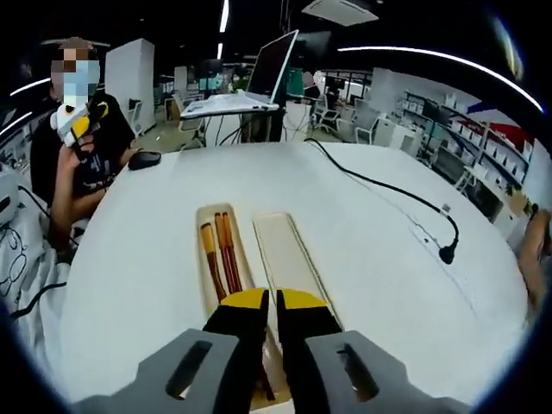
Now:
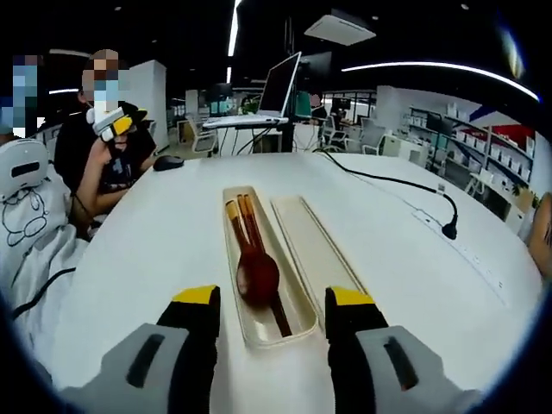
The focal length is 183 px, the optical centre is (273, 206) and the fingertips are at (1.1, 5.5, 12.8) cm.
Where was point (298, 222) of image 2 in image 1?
[284, 248]
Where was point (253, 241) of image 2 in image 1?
[231, 287]
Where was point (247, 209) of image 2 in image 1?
[226, 232]
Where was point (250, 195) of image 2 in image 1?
[229, 214]
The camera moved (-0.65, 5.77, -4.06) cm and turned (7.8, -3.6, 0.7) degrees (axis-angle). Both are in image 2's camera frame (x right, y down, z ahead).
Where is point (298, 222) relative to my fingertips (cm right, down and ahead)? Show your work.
In image 1: (284, 248)
Lens distortion: small
With the camera's turn undone = (284, 248) rotated by (-7.8, 3.6, -0.7) degrees = (297, 275)
Parallax in y = 275 − 222 = 53 px
Pixels from centre = 275 − 206 = 69 px
Depth = (focal length × move down − pixels from centre × move ahead) / parallax = (183 × 5.77 − 69 × (-4.06)) / 53 = (1055.91 − (-280.14)) / 53 = 1336.05 / 53 = 25.2 cm
Right of the camera ≈ 3.6 cm
Down from the camera ≈ 2.1 cm
Offset = (right, down, depth) − fingertips = (3.6, 2.1, 25.2) − (1.1, 5.5, 12.8) = (2.5, -3.4, 12.4) cm
Would closing now pinch that exact spot? no
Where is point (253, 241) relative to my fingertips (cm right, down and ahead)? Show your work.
In image 1: (231, 287)
Lens distortion: small
With the camera's turn undone = (231, 287) rotated by (-7.8, 3.6, -0.7) degrees = (242, 318)
Parallax in y = 318 − 241 = 77 px
Pixels from centre = 318 − 206 = 112 px
Depth = (focal length × move down − pixels from centre × move ahead) / parallax = (183 × 5.77 − 112 × (-4.06)) / 77 = (1055.91 − (-454.72)) / 77 = 1510.63 / 77 = 19.6 cm
Right of the camera = (x − centre x) × depth / focal length = (253 − 273) × 19.6 / 183 = -2.1 cm
Down from the camera = (y − centre y) × depth / focal length = (241 − 206) × 19.6 / 183 = 3.7 cm
Offset = (right, down, depth) − fingertips = (-2.1, 3.7, 19.6) − (1.1, 5.5, 12.8) = (-3.2, -1.8, 6.8) cm
Would closing now pinch that exact spot? no
